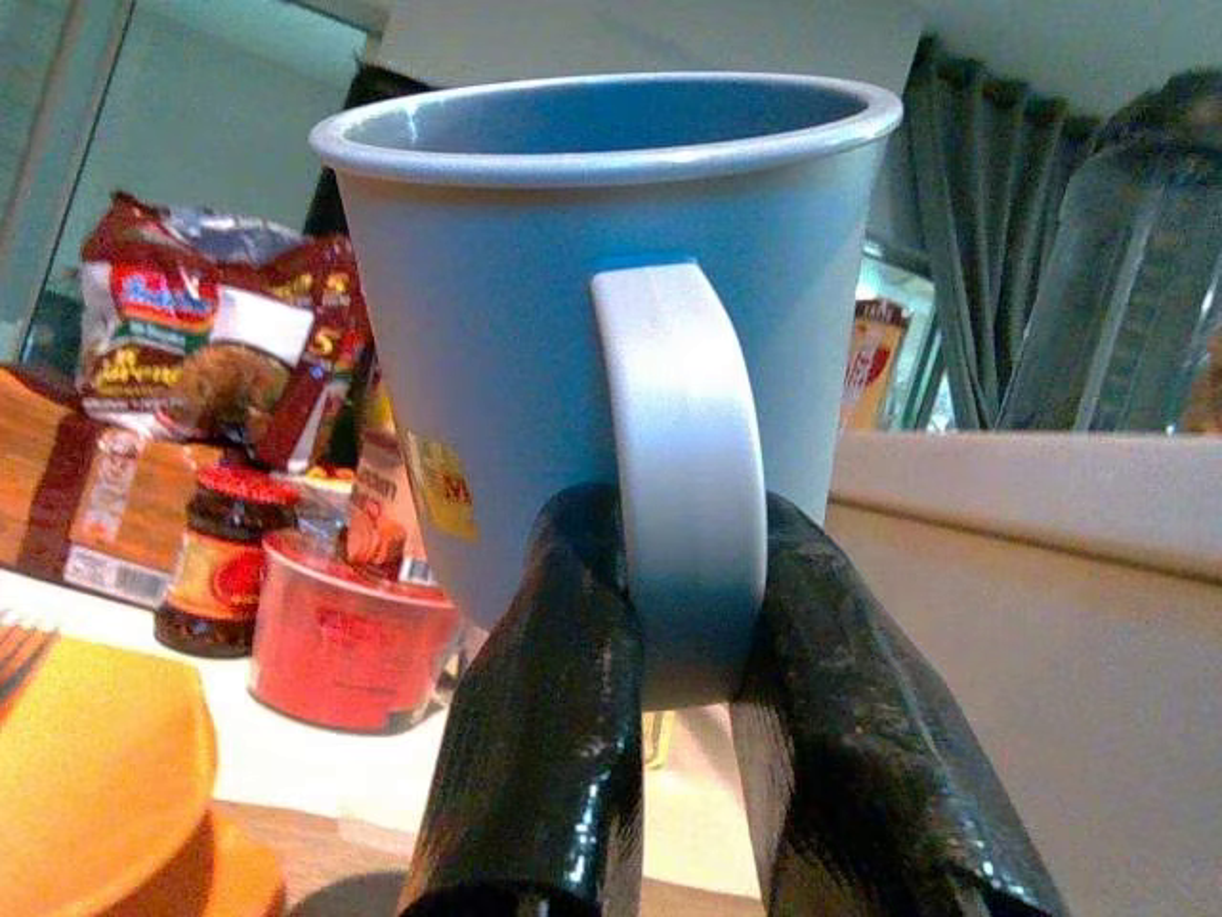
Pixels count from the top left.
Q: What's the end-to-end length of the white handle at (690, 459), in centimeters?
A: 4.6
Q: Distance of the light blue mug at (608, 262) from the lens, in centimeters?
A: 8.9
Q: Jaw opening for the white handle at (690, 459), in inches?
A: 0.5
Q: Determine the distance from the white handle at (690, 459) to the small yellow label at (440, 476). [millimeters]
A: 60
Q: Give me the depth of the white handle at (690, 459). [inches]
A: 2.7
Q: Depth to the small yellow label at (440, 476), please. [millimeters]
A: 119
